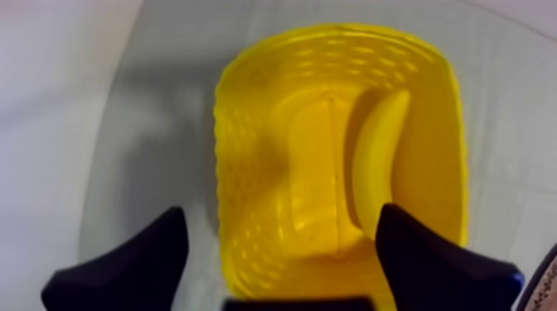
1. Tell me if the spot at pixel [123, 179] is beyond 20 cm from the camera. Reply YES or NO.
YES
2. What distance is there between the spot at pixel [74, 208] and the spot at pixel [124, 188] in centimeters?
8.0 cm
3. The spot at pixel [80, 156] and the spot at pixel [547, 197]: distance in centimeters?
61.3 cm
4. Roughly how far is the spot at pixel [49, 35] from the spot at pixel [123, 179] in the actual scene in centimeters?
22.1 cm
5. What's the depth to the spot at pixel [124, 188] in centimeters?
37.4 cm
